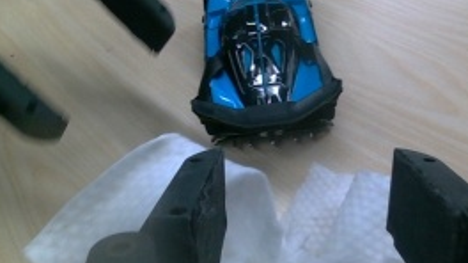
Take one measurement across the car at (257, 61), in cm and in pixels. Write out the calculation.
Real size ≈ 6.1 cm
Opposite edges: (204, 64), (322, 58)
Size in the image = √((322 - 204)² + (64 - 58)²) = 118 px
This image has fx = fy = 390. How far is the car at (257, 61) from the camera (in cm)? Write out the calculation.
Depth = focal length · real size / size in the image = 390 · 6.1 / 118 = 20.2 cm
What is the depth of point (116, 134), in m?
0.21
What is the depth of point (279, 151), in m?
0.19
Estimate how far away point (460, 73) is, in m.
0.21
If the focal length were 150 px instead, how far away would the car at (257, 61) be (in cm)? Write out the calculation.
Depth = focal length · real size / size in the image = 150 · 6.1 / 118 = 7.8 cm
